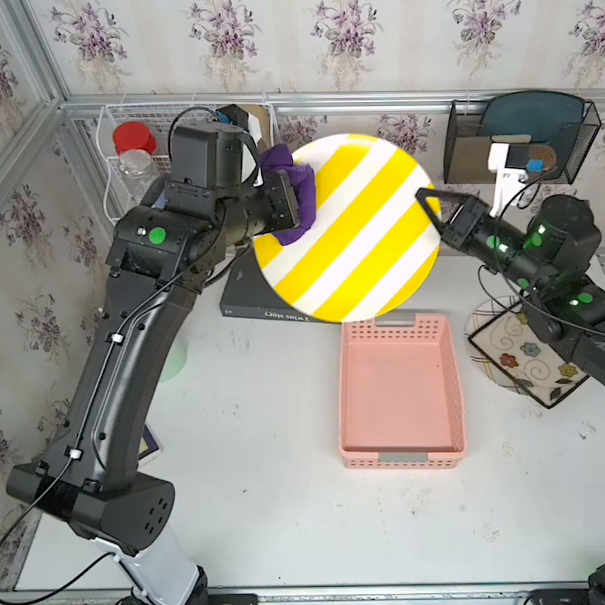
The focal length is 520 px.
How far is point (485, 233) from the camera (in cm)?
62.1
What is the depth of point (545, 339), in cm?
57.4
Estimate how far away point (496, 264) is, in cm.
62.2
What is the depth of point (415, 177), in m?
0.68
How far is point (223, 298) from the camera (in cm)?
109.4
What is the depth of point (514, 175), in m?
0.63
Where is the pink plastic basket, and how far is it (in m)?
(392, 363), 1.038 m
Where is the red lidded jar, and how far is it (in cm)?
(126, 136), 92.8 cm
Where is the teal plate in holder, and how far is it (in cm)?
(545, 119), 93.9 cm
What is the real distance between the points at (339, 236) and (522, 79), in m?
0.55
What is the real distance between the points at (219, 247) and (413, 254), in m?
0.28
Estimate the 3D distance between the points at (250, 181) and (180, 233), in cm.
12.7
